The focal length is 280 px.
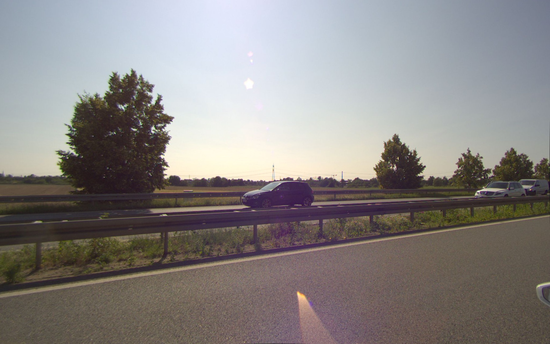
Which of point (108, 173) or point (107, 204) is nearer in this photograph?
point (107, 204)

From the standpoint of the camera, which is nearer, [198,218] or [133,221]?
[133,221]

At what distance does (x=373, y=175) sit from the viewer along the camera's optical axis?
3312cm

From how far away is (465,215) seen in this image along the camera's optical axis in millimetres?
11193

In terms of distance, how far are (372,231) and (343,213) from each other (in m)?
0.94

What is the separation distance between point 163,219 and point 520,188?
26498 mm

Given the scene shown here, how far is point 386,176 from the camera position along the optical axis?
32532 mm

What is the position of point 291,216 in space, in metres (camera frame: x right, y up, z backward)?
(0.35, -0.99, -6.82)

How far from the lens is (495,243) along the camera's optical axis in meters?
6.34

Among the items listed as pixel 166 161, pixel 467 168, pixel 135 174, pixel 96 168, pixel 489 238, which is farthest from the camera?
pixel 467 168

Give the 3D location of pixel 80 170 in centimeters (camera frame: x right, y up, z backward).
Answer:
(-1090, 17, -1562)

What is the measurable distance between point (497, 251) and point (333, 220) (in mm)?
4066

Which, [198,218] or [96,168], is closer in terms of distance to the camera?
[198,218]

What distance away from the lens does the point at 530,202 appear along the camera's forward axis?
15472 millimetres

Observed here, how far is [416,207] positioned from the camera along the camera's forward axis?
9356 millimetres

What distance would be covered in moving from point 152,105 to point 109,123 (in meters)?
3.78

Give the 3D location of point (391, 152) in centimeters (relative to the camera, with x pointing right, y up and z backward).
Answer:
(1308, 234, -3232)

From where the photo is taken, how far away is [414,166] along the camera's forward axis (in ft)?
103

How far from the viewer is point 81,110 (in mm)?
16436

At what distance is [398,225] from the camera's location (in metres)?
8.44

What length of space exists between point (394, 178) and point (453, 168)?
1670 centimetres

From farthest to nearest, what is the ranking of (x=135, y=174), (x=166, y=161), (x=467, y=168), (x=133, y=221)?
(x=467, y=168) > (x=166, y=161) > (x=135, y=174) > (x=133, y=221)

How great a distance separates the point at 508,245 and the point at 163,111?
733 inches
